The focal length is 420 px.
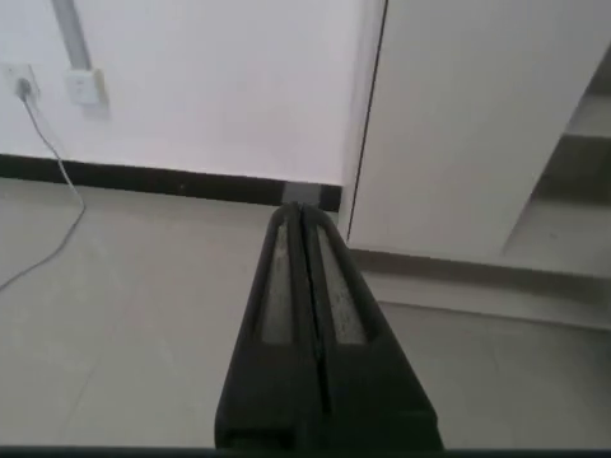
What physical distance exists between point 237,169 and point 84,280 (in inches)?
17.24

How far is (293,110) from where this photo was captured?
36.35 inches

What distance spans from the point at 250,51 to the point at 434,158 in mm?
452

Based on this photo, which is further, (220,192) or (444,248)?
(220,192)

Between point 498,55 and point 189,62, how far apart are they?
1.982ft

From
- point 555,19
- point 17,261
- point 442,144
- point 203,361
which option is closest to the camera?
point 555,19

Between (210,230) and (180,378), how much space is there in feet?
1.247

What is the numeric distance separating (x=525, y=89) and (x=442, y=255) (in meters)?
0.306

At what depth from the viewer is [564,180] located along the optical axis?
0.940m

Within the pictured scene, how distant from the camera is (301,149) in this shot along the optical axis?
983 mm

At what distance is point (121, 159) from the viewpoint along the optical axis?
1.033m

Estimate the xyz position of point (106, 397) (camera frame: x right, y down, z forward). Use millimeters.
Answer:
(-343, 291, 676)

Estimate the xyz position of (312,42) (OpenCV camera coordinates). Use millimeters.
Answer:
(11, -371, 834)

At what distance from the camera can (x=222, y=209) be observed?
3.436 ft

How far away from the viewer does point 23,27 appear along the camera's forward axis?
84.2 centimetres

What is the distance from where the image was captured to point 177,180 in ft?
3.435

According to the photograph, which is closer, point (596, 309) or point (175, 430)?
point (175, 430)

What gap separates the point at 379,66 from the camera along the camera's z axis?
56.4 centimetres

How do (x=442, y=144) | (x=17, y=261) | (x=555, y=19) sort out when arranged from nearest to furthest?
(x=555, y=19) < (x=442, y=144) < (x=17, y=261)

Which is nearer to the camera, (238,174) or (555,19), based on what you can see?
(555,19)

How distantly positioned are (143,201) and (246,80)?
0.417 meters

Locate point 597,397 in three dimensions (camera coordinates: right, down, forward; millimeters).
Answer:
(507, 295, 766)

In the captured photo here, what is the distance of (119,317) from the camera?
2.605 feet
